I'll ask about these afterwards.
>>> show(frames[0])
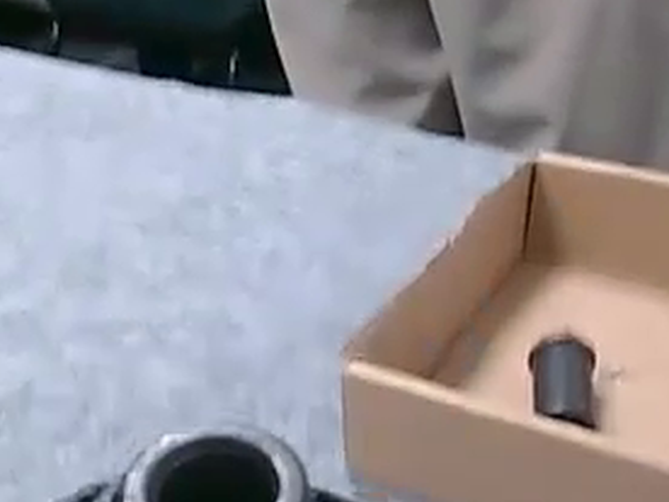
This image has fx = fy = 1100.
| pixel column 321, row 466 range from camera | 32.4 cm |
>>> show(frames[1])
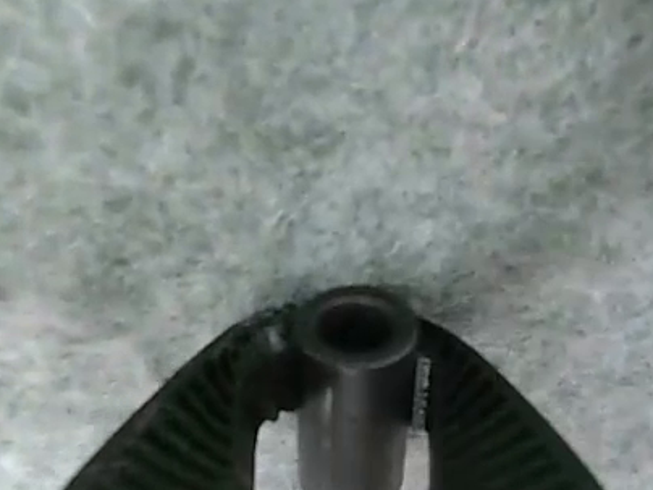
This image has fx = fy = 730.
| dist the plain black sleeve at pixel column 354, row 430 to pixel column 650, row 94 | 6.1 cm |
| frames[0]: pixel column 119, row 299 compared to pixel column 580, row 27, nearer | pixel column 119, row 299 |
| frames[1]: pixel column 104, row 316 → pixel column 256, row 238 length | 2.6 cm |
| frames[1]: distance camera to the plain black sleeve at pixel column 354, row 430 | 10.4 cm |
